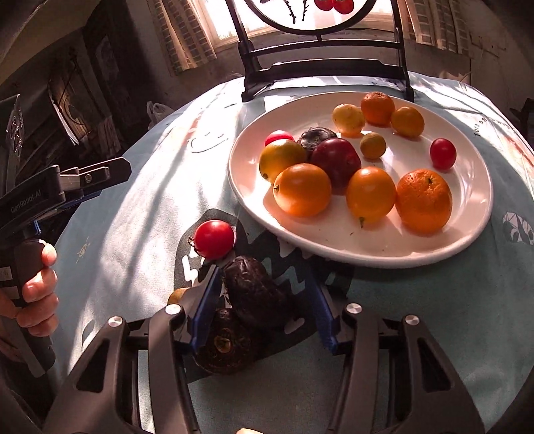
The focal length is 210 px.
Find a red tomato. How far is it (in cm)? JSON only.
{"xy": [214, 238], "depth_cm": 14.8}
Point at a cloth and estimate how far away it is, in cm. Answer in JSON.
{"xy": [125, 252], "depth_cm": 19.5}
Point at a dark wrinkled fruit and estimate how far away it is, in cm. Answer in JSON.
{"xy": [264, 305], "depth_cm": 9.2}
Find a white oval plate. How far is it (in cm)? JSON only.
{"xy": [332, 234], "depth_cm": 13.5}
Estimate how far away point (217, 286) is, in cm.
10.6
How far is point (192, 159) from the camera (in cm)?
28.3
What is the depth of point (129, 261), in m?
0.185
